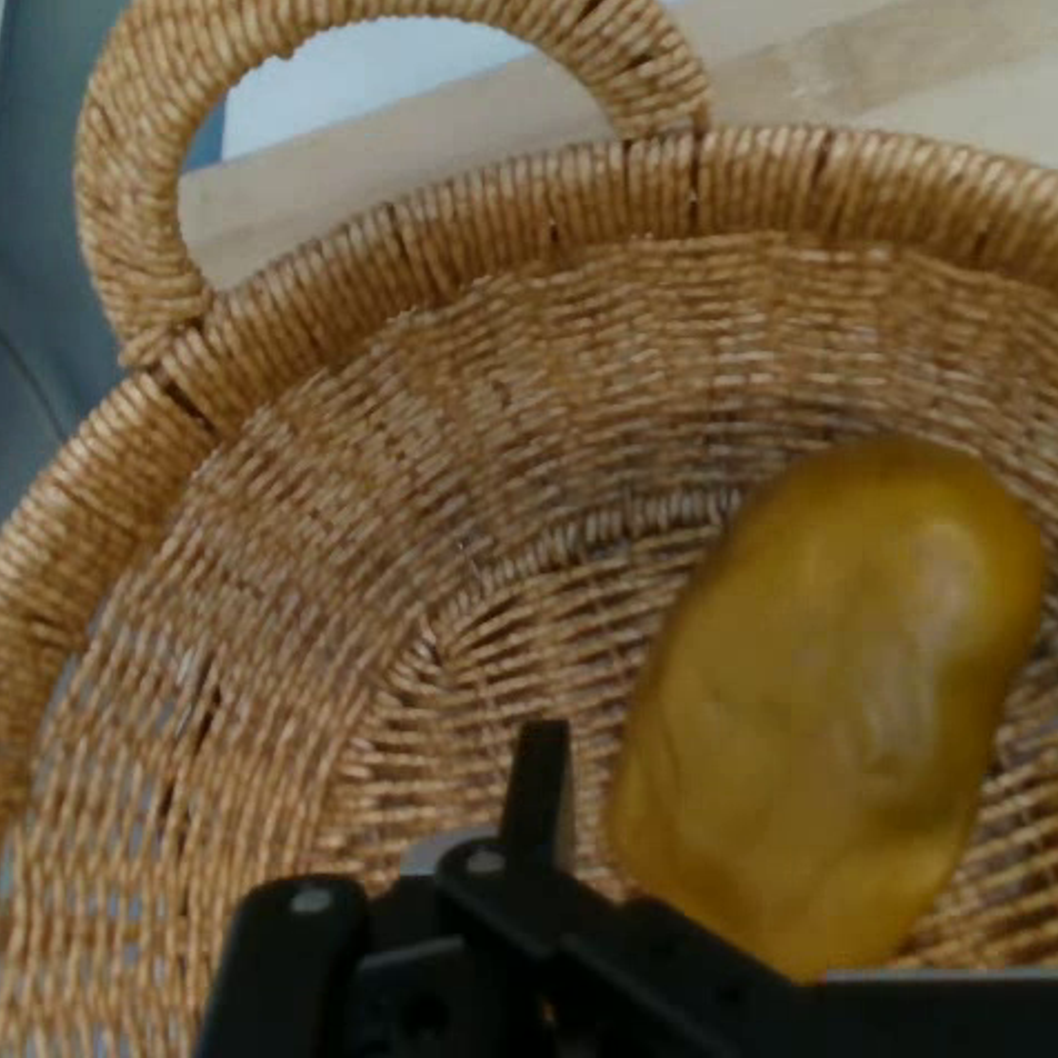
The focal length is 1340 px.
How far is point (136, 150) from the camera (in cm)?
20.8
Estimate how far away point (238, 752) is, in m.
0.273
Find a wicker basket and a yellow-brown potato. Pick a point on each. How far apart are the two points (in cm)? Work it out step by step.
Wicker basket: pixel (905, 181), depth ≈ 21.2 cm
Yellow-brown potato: pixel (836, 692), depth ≈ 20.8 cm
Gap across the image ≈ 8.1 cm
Depth gap = 21.2 - 20.8 = 0.4 cm
Total distance = √(gap across the image² + depth gap²) = √(8.1² + 0.4²) = 8.1 cm
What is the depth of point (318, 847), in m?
0.274
